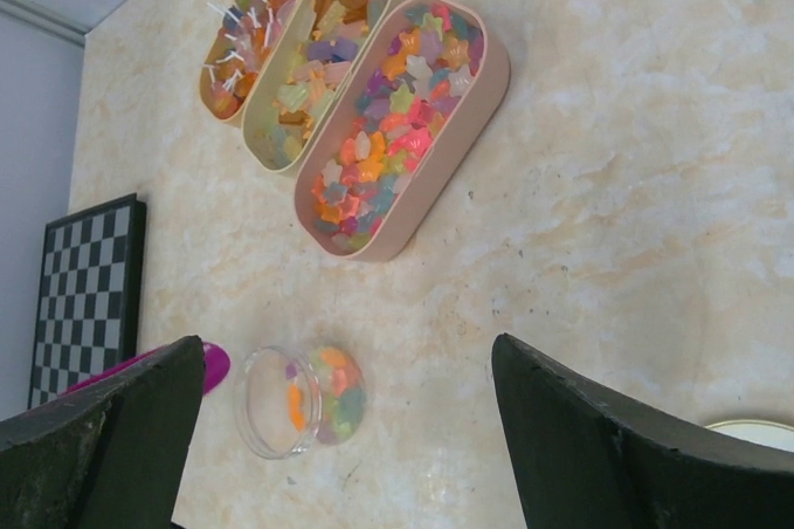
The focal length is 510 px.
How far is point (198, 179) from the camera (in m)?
0.579
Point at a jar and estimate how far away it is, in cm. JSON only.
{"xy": [301, 397], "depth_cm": 35.9}
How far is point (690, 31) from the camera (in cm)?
27.5
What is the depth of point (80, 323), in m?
0.692
